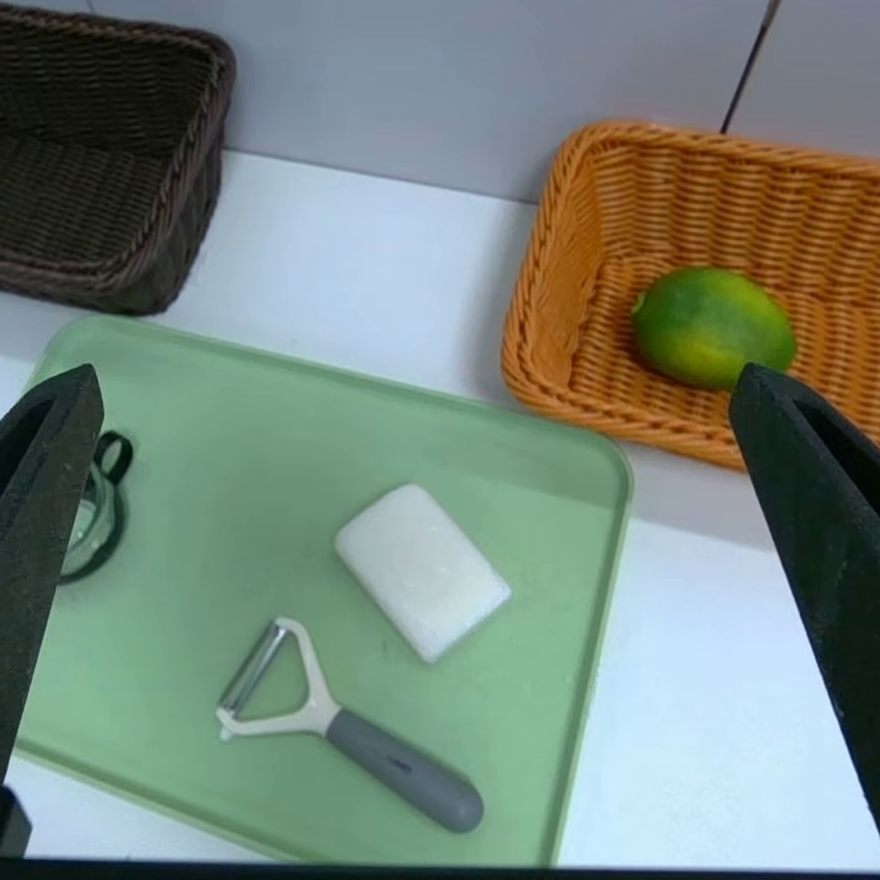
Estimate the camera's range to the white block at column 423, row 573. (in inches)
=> It's about 17.4 inches away.
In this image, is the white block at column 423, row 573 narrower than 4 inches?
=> Yes
